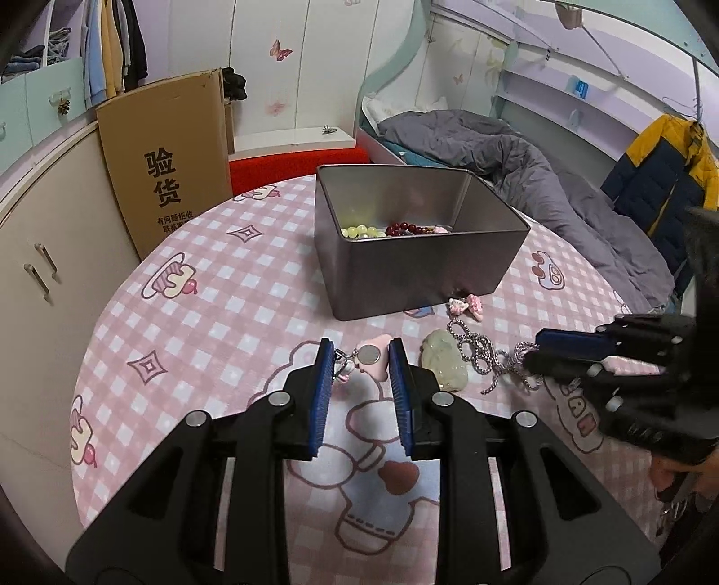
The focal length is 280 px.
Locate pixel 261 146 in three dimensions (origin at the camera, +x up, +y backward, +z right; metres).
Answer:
(0.647, -1.202, -0.496)

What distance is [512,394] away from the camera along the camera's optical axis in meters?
0.154

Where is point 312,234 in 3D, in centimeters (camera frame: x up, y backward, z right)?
(3.9, -24.2, -4.4)

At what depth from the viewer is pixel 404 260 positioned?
6.16 inches

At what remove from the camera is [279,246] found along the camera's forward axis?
0.225 metres

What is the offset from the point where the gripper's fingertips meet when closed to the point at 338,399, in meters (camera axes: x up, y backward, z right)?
(-0.033, -0.014, -0.013)

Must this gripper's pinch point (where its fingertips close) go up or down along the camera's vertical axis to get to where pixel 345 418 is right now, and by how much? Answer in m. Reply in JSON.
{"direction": "down", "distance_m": 0.042}

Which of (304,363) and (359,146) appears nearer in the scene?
(304,363)

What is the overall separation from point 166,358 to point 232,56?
1567 millimetres

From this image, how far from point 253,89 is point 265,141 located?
1.110ft

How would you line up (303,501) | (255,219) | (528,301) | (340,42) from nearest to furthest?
(303,501), (528,301), (255,219), (340,42)

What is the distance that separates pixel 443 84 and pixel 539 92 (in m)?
0.713

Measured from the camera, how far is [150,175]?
690mm

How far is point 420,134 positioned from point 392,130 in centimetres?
15.0

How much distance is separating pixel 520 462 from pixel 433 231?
0.740ft

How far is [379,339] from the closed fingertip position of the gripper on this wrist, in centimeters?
1.0

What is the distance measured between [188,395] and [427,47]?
1.984 metres

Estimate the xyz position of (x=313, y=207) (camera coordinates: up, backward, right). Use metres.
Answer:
(0.071, -0.272, -0.049)

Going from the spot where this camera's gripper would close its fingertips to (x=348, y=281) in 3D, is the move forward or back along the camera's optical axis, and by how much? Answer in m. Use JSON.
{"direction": "forward", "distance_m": 0.026}

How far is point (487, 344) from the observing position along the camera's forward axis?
18.1 centimetres

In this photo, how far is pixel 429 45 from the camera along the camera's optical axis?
126.8 cm

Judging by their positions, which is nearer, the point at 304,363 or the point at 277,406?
the point at 277,406

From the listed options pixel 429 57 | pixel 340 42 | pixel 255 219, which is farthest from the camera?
pixel 429 57

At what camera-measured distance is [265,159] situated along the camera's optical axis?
1.180m

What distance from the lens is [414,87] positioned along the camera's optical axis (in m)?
1.480

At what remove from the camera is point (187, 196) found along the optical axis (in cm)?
82.0

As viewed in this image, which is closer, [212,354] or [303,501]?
[303,501]
